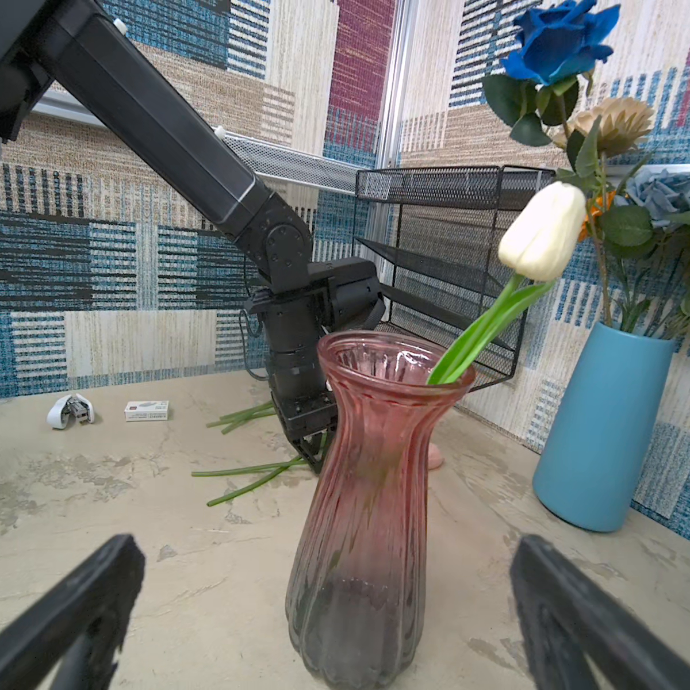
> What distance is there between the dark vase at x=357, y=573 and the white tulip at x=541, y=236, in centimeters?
around 21.4 cm
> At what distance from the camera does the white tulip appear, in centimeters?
around 18.8 cm
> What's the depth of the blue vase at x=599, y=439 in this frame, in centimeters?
around 42.1 cm
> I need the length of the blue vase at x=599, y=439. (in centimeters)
around 20.9 cm
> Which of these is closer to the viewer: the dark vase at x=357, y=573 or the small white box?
the dark vase
